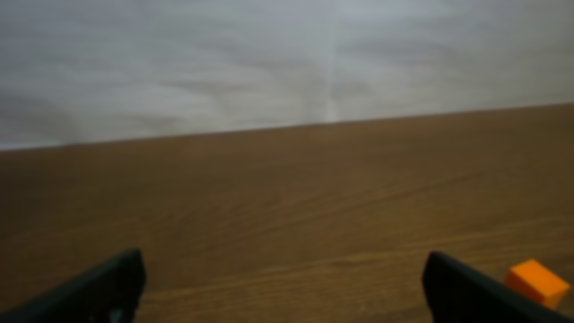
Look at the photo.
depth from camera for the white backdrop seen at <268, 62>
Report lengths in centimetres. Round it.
Around 59 centimetres.

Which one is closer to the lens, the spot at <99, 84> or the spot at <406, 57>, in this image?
It looks like the spot at <99, 84> is nearer.

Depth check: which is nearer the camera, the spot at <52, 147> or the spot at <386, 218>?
The spot at <386, 218> is nearer.

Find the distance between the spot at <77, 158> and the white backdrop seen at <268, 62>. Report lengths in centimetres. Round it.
~41 centimetres

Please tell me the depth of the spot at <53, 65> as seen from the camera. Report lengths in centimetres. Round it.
I'd estimate 51 centimetres.

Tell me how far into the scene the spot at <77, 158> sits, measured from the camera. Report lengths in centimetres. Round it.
Close to 53 centimetres.

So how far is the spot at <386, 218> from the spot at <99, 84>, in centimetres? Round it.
55 centimetres or so.

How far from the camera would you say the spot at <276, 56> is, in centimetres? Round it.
That's 59 centimetres.

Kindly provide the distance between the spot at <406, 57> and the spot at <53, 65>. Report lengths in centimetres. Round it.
That's roughly 70 centimetres.

